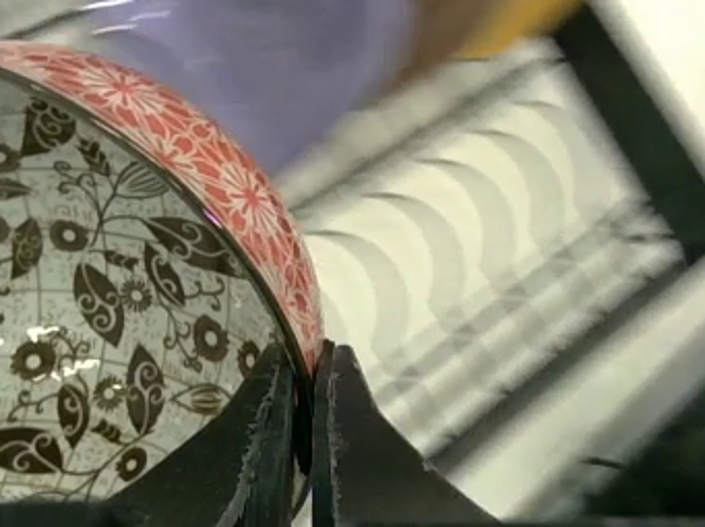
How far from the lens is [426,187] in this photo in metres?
0.40

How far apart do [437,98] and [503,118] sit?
0.04 meters

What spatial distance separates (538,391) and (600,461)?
67 millimetres

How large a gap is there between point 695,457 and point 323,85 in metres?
0.23

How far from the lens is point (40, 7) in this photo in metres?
0.36

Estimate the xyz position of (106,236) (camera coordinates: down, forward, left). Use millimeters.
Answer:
(-6, 172, 53)

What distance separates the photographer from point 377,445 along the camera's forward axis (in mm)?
95

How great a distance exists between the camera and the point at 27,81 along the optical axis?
117 mm

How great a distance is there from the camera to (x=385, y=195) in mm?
388

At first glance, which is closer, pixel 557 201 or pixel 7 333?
pixel 7 333

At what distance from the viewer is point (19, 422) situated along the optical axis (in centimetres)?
18.0

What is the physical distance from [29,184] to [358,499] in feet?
0.39

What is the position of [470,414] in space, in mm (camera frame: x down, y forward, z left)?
(70, 375, -55)

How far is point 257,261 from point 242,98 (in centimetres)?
23.9

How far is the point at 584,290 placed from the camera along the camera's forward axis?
41.2cm

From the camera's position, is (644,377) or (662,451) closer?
(662,451)

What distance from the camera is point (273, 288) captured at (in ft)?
0.41

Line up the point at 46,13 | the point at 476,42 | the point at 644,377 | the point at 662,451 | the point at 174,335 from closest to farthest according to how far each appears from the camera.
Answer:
the point at 174,335, the point at 476,42, the point at 46,13, the point at 662,451, the point at 644,377

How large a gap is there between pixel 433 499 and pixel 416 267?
306 millimetres

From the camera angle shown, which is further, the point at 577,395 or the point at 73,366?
the point at 577,395

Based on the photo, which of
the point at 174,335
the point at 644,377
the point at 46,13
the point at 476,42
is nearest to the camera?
the point at 174,335

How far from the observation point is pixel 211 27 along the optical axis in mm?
354

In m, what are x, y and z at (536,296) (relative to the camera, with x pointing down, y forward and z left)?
(0.017, 0.402, -0.092)
